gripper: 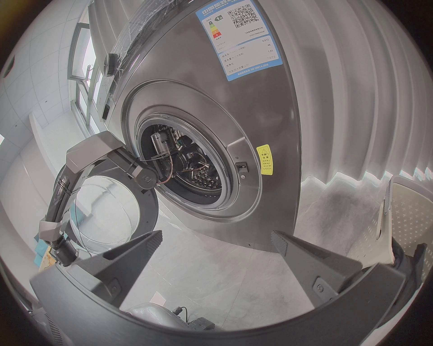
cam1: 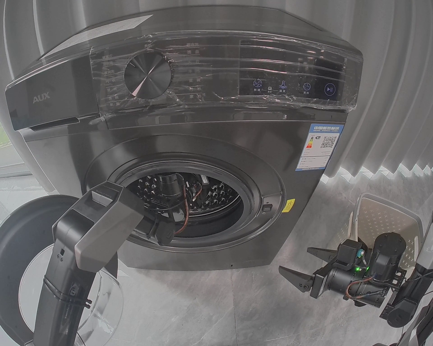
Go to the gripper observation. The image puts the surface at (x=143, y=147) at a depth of 32.8 centimetres.
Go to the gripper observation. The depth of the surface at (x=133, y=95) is 19.6 centimetres.
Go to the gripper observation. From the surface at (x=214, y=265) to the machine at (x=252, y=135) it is 59.1 centimetres.
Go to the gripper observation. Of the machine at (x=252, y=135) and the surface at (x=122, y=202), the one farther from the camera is the surface at (x=122, y=202).
